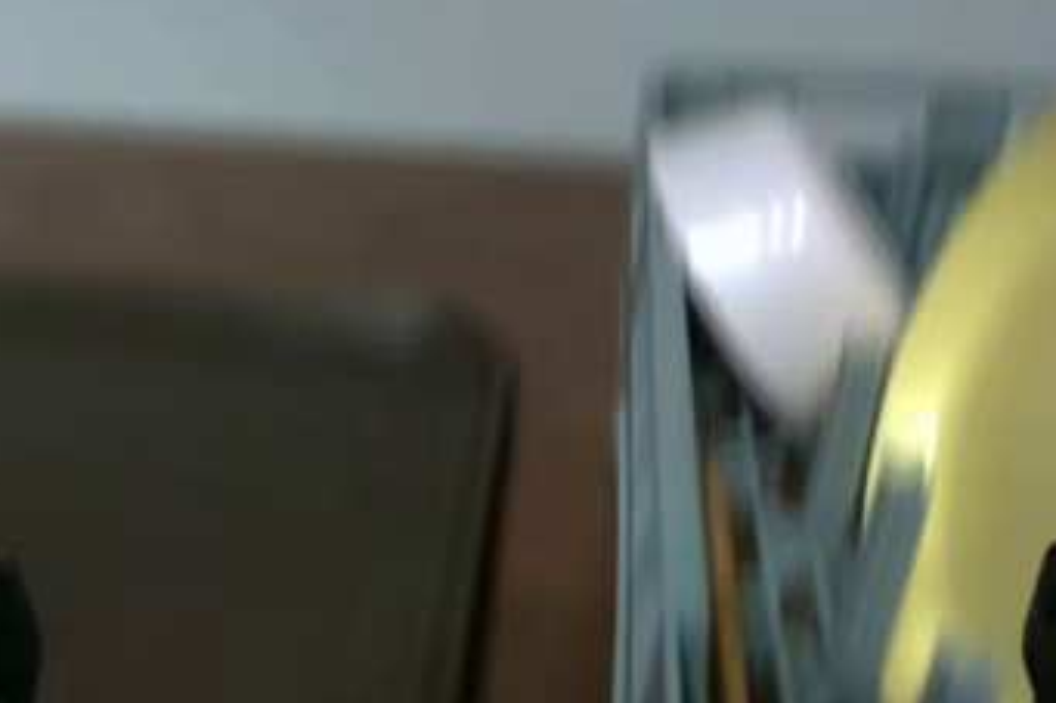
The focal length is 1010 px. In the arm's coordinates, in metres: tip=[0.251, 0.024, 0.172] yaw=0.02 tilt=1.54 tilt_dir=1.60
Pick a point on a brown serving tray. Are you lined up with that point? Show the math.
Brown serving tray: at (215, 450)
Spot straight below the gripper: below the picture
Offset right in the picture ~ -0.112 m
Offset up in the picture ~ 0.233 m
Picture right, in the arm's axes = (cos(yaw), sin(yaw)) = (cos(0.02), sin(0.02)) = (1.000, 0.020)
Picture up, in the arm's axes = (-sin(yaw), cos(yaw)) = (-0.020, 1.000)
Move = offset right * picture right + offset up * picture up = -0.112 * (1.000, 0.020) + 0.233 * (-0.020, 1.000) = (-0.117, 0.231) m
Goal = tip + move = (0.251, 0.024) + (-0.117, 0.231) = (0.134, 0.255) m
Distance to move = sqrt((-0.117)**2 + 0.231**2) = 0.259 m
Lined up (within 0.02 m)? 0.259 >= 0.02, so no
